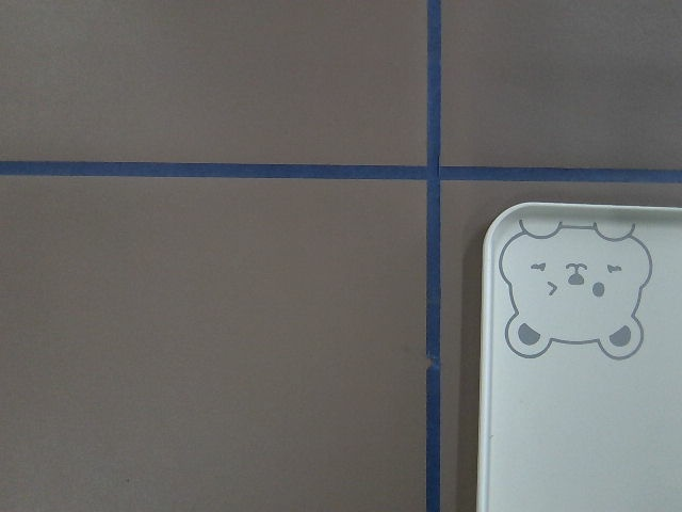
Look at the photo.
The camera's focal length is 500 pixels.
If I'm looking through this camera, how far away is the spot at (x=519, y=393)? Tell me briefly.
About 354 millimeters.
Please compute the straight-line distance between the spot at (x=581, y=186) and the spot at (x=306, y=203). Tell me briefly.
It's about 201 millimeters.
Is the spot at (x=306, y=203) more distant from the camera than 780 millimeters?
no
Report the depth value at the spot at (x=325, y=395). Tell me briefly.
I'd estimate 352 millimeters.
